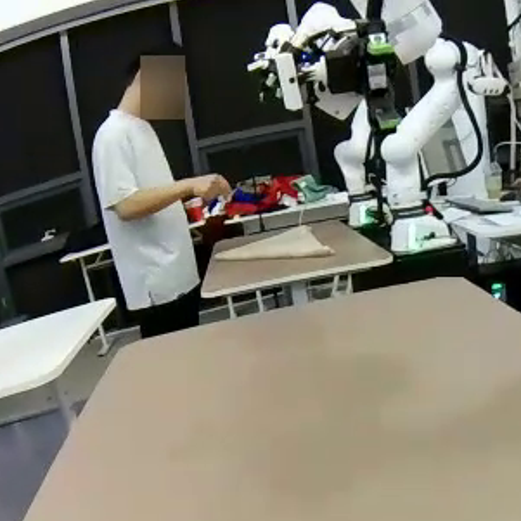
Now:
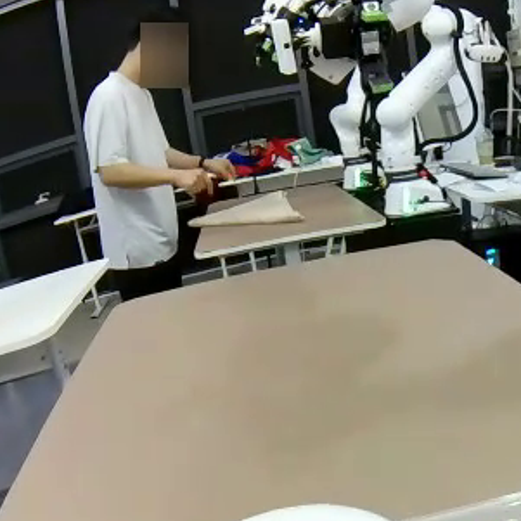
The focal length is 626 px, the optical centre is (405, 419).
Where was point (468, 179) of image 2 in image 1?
[473, 214]
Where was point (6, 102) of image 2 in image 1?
[11, 139]
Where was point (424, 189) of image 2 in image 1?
[430, 225]
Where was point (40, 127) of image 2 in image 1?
[46, 163]
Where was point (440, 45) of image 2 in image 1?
[444, 79]
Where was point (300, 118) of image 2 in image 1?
[304, 155]
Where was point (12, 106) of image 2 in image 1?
[18, 142]
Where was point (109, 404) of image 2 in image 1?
[115, 450]
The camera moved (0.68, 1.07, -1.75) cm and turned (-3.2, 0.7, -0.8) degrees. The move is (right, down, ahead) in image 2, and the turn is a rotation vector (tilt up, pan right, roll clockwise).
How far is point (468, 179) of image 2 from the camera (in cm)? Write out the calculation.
Match in image 1: (473, 214)
Lens distortion: too large to triangulate
Depth ≈ 229.9 cm
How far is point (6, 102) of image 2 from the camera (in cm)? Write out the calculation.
Match in image 1: (11, 139)
Lens distortion: too large to triangulate
Depth ≈ 396.1 cm
